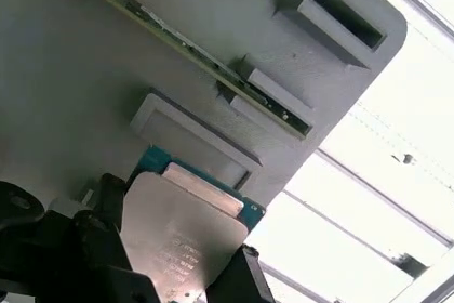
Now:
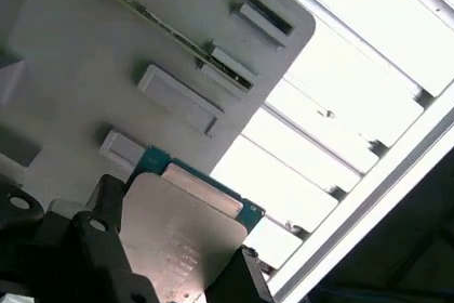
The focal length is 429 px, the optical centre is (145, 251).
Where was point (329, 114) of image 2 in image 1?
[407, 159]
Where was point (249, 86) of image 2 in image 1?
[304, 128]
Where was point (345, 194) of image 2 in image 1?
[423, 268]
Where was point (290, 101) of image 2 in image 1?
[353, 143]
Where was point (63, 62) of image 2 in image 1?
[16, 88]
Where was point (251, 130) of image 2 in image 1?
[296, 184]
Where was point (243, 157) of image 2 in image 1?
[285, 218]
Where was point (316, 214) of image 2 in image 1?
[380, 294]
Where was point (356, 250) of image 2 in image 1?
hidden
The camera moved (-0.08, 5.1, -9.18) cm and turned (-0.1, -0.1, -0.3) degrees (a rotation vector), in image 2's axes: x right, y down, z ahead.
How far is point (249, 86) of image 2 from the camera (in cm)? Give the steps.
Match in image 1: (304, 128)
Lens distortion: small
Without the rotation = (304, 128) rotated by (0.1, 0.1, 0.3) degrees = (306, 128)
Disparity in x = 306 − 249 = 57 px
Pixels from centre = 306 − 145 = 161 px
Depth = (focal length × move right − pixels from centre × move ahead) ÷ disparity = (429 × (-0.08) − 161 × (-9.18)) ÷ 57 = (-34.32 − (-1477.98)) ÷ 57 = 1443.66 ÷ 57 = 25.3 cm
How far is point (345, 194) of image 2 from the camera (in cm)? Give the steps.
Match in image 1: (423, 268)
Lens distortion: small
Without the rotation = (423, 268) rotated by (0.1, 0.1, 0.3) degrees = (424, 269)
Disparity in x = 424 − 345 = 79 px
Pixels from centre = 424 − 145 = 279 px
Depth = (focal length × move right − pixels from centre × move ahead) ÷ disparity = (429 × (-0.08) − 279 × (-9.18)) ÷ 79 = (-34.32 − (-2561.22)) ÷ 79 = 2526.9 ÷ 79 = 32.0 cm
